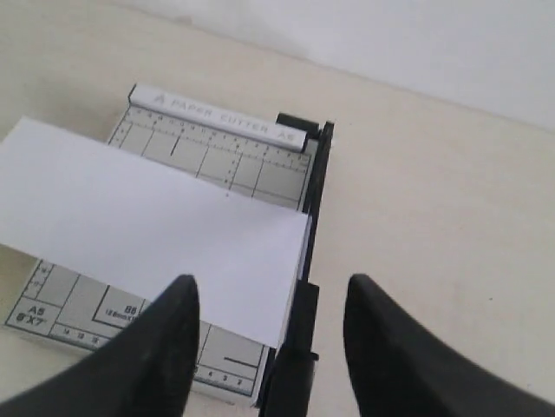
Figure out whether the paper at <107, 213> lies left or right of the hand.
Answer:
Left
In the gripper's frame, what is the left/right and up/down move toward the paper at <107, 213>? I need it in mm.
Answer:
131 millimetres left, then 64 millimetres down
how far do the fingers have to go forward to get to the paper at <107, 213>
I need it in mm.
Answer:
212 millimetres
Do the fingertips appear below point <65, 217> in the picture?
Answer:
Yes
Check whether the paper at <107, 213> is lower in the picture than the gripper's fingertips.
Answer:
No
